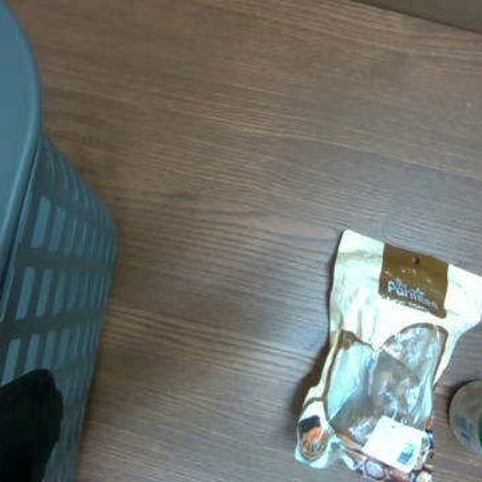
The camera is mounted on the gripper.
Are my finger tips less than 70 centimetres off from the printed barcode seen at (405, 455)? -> yep
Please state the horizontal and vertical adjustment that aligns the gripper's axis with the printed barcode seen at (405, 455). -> right by 11.7 centimetres and down by 27.0 centimetres
